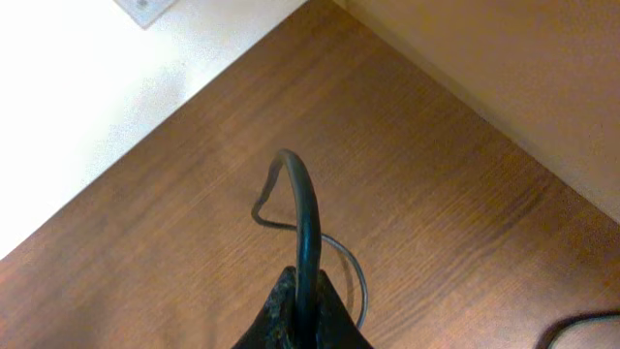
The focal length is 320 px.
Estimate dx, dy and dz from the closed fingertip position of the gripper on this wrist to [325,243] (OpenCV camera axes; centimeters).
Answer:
(2.1, 4.8, 27.5)

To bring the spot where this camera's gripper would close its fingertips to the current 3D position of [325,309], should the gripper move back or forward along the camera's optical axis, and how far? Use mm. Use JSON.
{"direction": "back", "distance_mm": 27}

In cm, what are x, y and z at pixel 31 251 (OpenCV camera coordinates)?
(-40.8, 11.6, 46.0)

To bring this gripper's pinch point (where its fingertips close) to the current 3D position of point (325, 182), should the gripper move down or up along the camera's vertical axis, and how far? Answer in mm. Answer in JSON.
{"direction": "up", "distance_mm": 23}

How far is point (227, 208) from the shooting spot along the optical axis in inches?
16.17

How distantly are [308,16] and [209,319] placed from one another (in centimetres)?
44.0

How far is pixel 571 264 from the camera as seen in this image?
0.310 m

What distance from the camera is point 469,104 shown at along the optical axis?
0.380 m

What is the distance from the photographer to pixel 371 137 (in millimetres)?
396

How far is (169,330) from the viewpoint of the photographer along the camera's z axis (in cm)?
38.0

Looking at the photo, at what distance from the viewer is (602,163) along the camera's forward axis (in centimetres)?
28.4

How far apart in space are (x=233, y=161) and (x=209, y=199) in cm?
6.0

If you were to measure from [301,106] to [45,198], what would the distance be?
38.6 cm

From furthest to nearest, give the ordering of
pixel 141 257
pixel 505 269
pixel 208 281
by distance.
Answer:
1. pixel 141 257
2. pixel 208 281
3. pixel 505 269

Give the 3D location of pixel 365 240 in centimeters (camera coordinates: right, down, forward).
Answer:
(6.7, 7.8, 36.0)

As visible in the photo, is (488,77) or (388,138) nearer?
(488,77)

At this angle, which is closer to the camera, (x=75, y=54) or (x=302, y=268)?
(x=302, y=268)

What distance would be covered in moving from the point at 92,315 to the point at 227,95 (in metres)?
0.347

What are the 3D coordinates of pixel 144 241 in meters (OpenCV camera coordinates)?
(-0.220, 0.093, 0.423)

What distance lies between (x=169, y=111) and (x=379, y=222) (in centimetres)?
34.4

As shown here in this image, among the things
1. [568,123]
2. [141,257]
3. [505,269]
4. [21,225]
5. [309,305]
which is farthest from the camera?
[21,225]

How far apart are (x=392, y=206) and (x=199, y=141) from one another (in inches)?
11.09

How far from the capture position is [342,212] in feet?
1.232

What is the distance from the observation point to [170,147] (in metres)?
0.459

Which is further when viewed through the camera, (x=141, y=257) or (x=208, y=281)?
(x=141, y=257)

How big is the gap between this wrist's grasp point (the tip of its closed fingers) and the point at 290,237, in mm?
290

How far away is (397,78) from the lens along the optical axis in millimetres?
412
